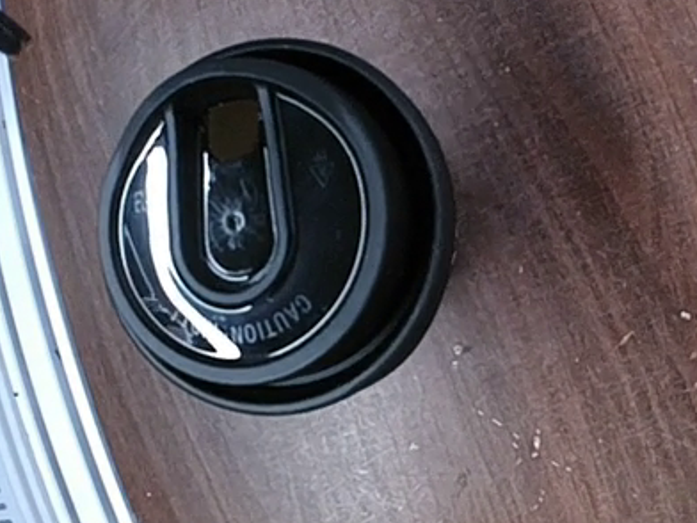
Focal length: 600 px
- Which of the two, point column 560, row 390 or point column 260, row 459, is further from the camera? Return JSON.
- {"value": "point column 260, row 459"}
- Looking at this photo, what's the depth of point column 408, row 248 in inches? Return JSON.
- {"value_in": 4.7}
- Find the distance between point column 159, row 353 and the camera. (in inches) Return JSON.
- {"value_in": 5.1}
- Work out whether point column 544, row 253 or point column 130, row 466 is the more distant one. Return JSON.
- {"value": "point column 130, row 466"}
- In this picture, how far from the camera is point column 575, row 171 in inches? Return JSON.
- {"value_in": 8.6}
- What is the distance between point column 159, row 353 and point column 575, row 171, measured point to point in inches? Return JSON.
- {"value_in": 6.5}
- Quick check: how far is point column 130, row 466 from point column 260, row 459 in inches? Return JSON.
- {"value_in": 3.0}
